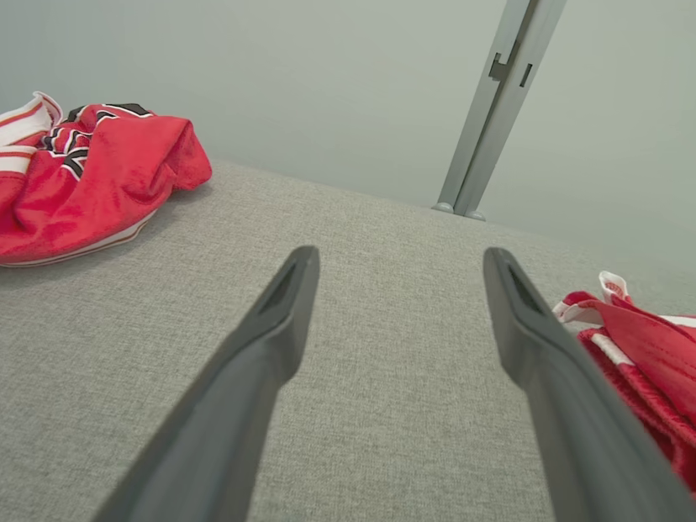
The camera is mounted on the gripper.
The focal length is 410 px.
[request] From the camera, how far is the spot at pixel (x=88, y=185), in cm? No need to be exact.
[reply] 26
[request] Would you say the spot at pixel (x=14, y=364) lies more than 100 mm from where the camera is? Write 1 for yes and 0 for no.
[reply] 1
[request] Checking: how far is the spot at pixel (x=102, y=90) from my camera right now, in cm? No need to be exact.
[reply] 66
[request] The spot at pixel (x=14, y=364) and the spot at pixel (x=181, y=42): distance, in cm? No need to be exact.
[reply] 56
